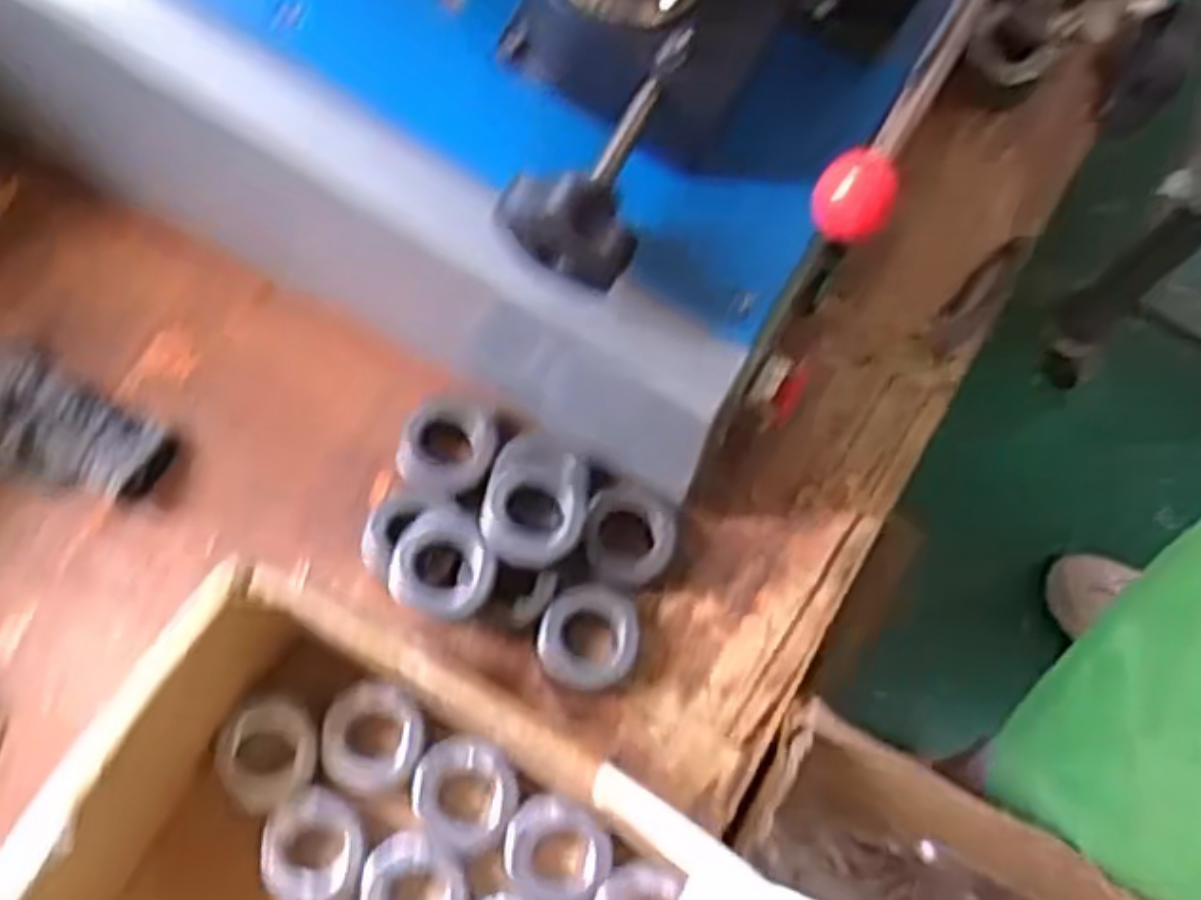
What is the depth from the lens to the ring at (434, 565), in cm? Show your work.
Edges: (441, 506), (441, 622)
Actual size across the line of sight ≈ 6.8 cm
Apparent size = 622 − 506 = 116 px
Focal length ≈ 1170 px
Distance = focal length × actual size / apparent size = 1170 × 6.8 / 116 = 68.6 cm
